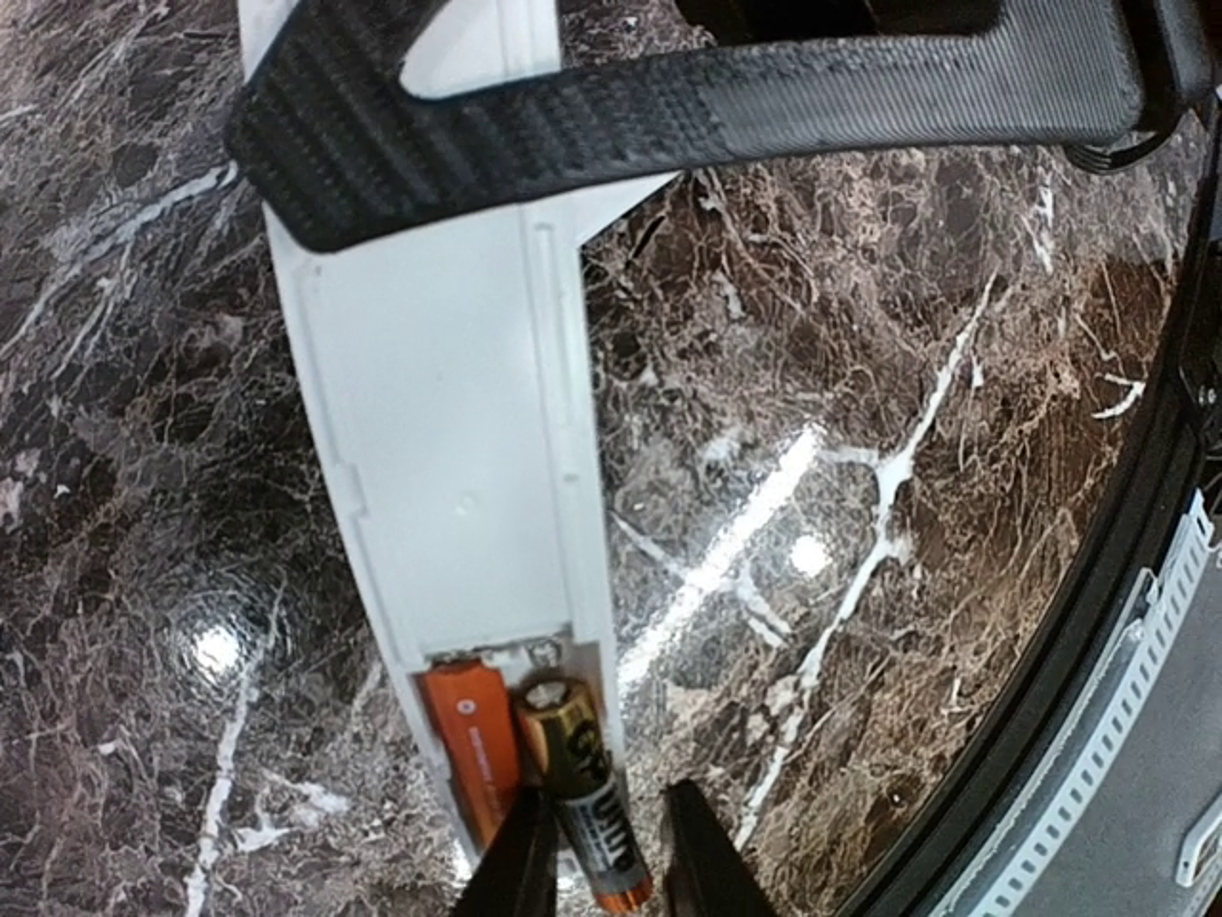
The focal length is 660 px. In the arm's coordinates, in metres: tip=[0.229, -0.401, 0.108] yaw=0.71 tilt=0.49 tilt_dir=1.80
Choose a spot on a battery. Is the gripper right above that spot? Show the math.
Battery: at (558, 717)
Spot straight below the gripper: (611, 808)
Offset right in the image ≈ -0.010 m
Offset up in the image ≈ 0.022 m
Image right, in the arm's axes = (cos(yaw), sin(yaw)) = (cos(0.71), sin(0.71)) = (0.758, 0.652)
Image up, in the arm's axes = (-sin(yaw), cos(yaw)) = (-0.652, 0.758)
Move = offset right × image right + offset up × image up = -0.010 × (0.758, 0.652) + 0.022 × (-0.652, 0.758) = (-0.022, 0.010) m
New position = tip + move = (0.229, -0.401) + (-0.022, 0.010) = (0.207, -0.391) m
Length of the move = √((-0.022)² + 0.010²) = 0.024 m
Lined up (within 0.02 m)? 0.024 ≥ 0.02, so no
